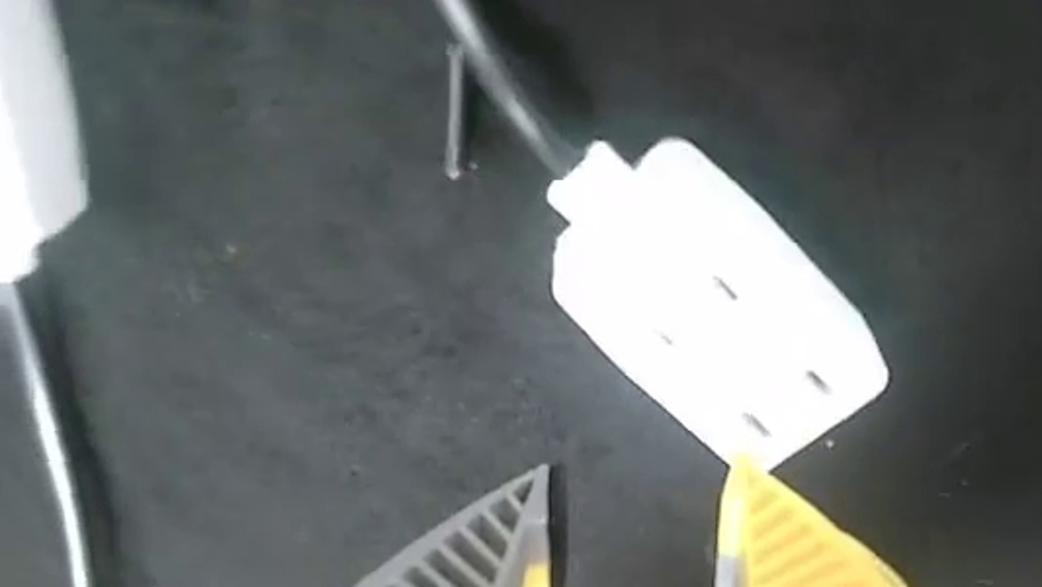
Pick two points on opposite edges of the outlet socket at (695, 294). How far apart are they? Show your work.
Actual size ≈ 5.9 cm
Endpoints: (576, 166), (824, 432)
Size in the image = √((824 − 576)² + (432 − 166)²) = 364 px
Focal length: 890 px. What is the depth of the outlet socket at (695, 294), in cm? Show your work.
Distance from the camera = focal length × actual size / size in the image = 890 × 5.9 / 364 = 14.4 cm
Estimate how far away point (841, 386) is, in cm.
14.1
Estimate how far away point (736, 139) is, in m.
0.14
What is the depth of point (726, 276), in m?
0.13
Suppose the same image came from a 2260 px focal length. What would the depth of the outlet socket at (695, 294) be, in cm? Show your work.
Distance from the camera = focal length × actual size / size in the image = 2260 × 5.9 / 364 = 36.6 cm
